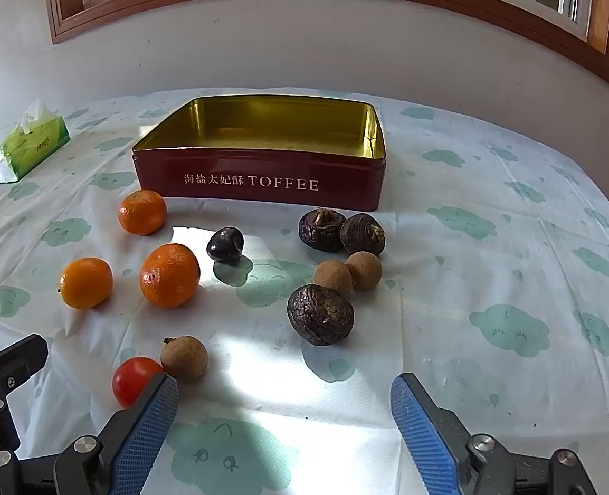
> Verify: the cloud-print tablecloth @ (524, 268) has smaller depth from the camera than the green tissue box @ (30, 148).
yes
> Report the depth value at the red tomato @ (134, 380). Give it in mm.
134 millimetres
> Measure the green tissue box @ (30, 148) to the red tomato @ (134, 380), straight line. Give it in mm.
475 millimetres
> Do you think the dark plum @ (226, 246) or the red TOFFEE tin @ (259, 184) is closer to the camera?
the dark plum
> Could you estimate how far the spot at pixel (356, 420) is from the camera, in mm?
148 millimetres
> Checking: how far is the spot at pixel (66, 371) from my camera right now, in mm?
152 millimetres
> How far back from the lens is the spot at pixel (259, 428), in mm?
143 millimetres
